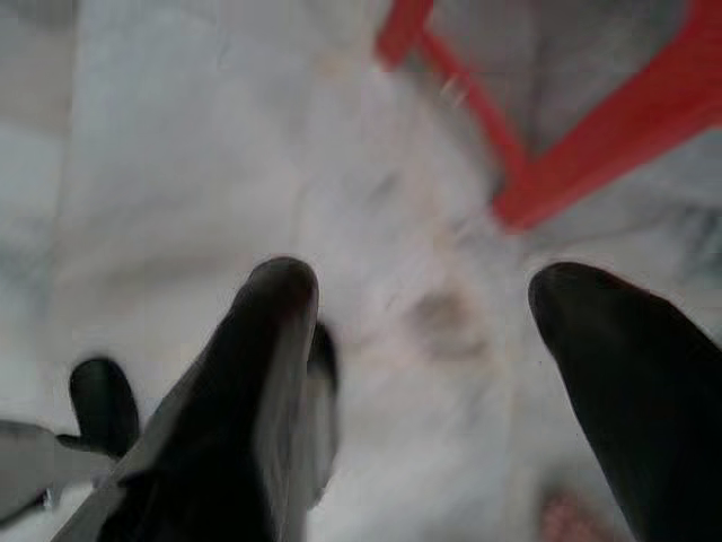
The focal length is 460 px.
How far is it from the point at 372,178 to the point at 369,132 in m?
0.064

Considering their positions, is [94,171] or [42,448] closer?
[42,448]

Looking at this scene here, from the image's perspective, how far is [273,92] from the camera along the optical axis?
2.083 ft

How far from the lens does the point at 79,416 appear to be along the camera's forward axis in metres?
0.586

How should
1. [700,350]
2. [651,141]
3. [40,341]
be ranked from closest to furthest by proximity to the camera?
[700,350], [651,141], [40,341]

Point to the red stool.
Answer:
[563, 147]

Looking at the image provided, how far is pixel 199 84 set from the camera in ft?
2.088

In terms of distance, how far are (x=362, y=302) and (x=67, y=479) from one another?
0.379 meters

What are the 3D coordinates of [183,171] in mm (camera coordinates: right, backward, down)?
(-245, -635, -129)

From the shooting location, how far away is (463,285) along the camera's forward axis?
636mm

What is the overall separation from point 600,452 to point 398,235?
0.558m

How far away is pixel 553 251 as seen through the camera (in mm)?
637

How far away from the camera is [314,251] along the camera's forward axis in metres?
0.635

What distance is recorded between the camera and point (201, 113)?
2.086 ft

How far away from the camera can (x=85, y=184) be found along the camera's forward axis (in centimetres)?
63.4

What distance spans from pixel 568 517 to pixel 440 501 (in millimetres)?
186

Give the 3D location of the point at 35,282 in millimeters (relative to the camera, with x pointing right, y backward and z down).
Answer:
(-450, -631, 27)

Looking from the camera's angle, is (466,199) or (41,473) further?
(466,199)
